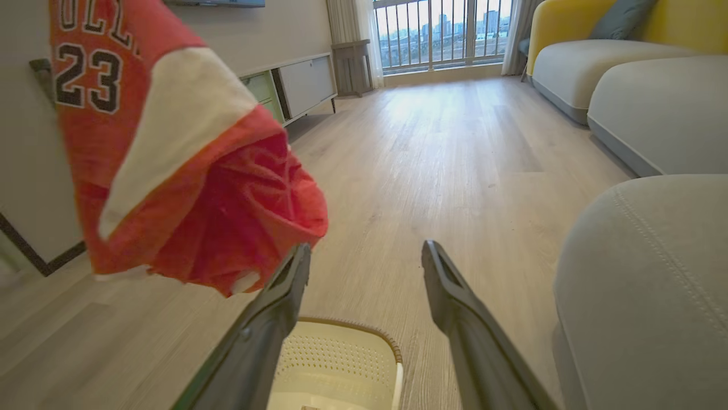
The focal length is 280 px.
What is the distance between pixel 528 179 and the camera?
1137 mm

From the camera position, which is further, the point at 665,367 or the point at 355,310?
the point at 355,310

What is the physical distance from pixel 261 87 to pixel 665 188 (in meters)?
1.808

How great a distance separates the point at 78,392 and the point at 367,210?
37.53 inches

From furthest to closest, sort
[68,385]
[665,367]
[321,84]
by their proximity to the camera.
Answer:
[321,84]
[68,385]
[665,367]

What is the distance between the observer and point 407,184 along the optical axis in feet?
4.121

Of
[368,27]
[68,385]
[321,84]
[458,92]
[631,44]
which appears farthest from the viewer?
[368,27]

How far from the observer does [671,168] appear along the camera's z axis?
789mm

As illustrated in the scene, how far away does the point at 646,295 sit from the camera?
0.280m

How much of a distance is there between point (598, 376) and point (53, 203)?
5.702ft

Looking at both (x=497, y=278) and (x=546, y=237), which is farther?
(x=546, y=237)

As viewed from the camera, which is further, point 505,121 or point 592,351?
point 505,121

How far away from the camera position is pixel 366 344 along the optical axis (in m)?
0.478

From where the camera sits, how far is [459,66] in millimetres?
3486

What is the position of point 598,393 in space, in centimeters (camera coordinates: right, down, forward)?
(29.3, 23.7, 33.7)

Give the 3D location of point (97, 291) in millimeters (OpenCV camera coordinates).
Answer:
(-927, 305, 950)

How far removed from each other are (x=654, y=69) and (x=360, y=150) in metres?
1.339

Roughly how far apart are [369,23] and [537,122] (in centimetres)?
254.0

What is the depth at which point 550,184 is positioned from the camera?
3.542ft

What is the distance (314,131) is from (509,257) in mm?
1867

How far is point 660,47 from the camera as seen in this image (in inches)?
54.06

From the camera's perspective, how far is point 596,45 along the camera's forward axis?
168.1 cm

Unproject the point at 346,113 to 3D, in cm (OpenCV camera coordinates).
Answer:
(-16.2, -86.8, 268.5)
